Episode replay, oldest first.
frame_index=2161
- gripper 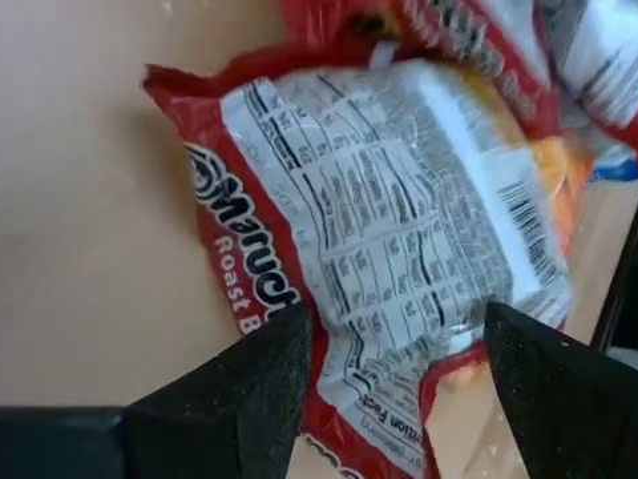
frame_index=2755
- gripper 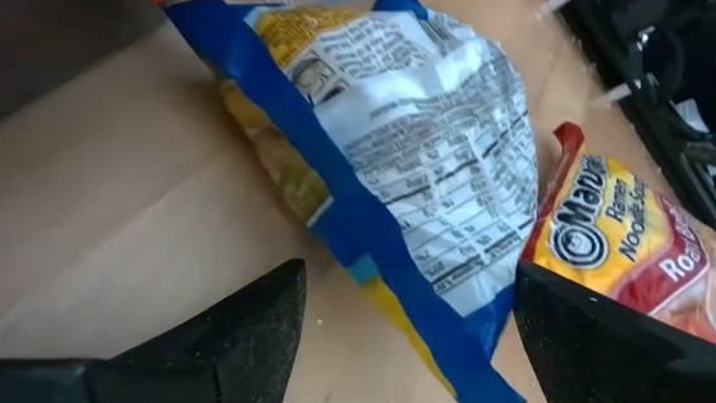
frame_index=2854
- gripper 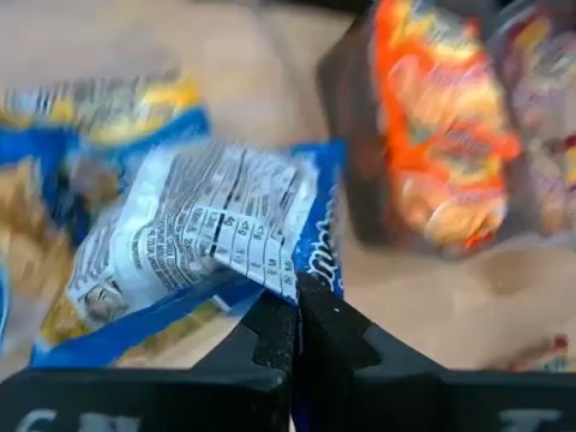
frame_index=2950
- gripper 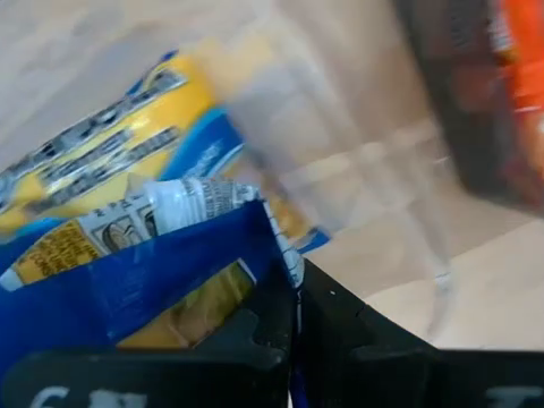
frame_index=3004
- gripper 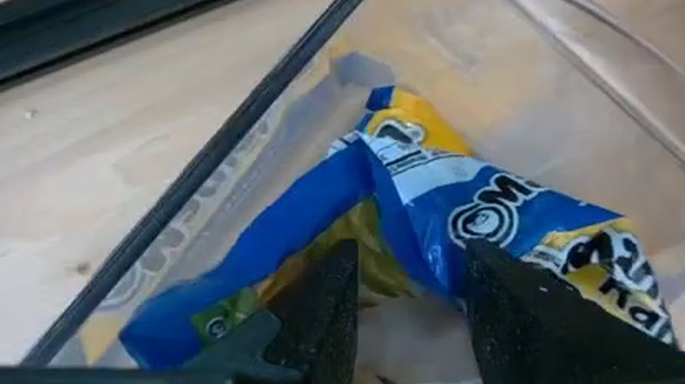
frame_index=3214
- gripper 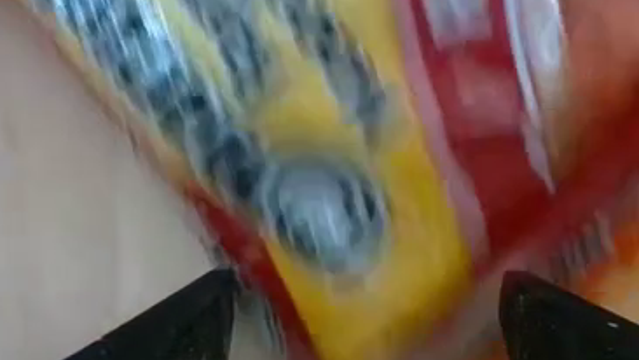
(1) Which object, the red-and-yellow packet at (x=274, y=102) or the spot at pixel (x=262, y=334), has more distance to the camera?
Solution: The spot at pixel (x=262, y=334)
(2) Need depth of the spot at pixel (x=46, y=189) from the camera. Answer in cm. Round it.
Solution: 12 cm
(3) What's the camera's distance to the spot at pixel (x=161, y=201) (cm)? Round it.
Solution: 12 cm
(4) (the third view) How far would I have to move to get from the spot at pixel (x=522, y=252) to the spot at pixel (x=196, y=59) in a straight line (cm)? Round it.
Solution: 43 cm
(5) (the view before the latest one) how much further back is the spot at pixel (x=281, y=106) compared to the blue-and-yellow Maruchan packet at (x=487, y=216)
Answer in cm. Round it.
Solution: 8 cm
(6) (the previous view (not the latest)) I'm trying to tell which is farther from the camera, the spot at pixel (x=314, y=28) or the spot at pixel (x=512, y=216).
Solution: The spot at pixel (x=314, y=28)
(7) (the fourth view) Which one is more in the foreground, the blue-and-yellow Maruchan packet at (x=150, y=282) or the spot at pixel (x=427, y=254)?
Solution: The blue-and-yellow Maruchan packet at (x=150, y=282)
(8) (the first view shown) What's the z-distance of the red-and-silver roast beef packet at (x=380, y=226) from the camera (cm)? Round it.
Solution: 10 cm
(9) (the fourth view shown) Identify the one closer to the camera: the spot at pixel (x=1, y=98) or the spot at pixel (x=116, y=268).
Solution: The spot at pixel (x=116, y=268)
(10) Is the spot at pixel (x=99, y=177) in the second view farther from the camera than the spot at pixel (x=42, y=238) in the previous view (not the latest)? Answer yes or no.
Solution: No
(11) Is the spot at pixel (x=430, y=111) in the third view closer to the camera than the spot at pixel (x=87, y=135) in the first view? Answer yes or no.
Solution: No
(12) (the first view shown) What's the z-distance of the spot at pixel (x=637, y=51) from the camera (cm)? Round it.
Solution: 18 cm
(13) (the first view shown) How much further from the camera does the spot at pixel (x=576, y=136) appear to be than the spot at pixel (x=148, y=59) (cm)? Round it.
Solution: 9 cm
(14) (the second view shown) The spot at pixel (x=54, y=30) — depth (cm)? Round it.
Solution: 10 cm
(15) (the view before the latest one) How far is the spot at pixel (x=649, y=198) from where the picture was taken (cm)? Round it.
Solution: 20 cm
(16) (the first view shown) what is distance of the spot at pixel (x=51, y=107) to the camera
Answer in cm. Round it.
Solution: 10 cm
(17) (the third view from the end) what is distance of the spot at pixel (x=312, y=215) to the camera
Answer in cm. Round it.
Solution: 22 cm
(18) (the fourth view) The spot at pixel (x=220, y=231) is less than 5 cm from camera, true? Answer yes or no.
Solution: No
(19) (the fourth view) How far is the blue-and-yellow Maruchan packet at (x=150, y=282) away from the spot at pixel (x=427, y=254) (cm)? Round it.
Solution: 19 cm
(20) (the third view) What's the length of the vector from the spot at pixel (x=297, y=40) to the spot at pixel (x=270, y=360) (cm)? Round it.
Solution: 32 cm
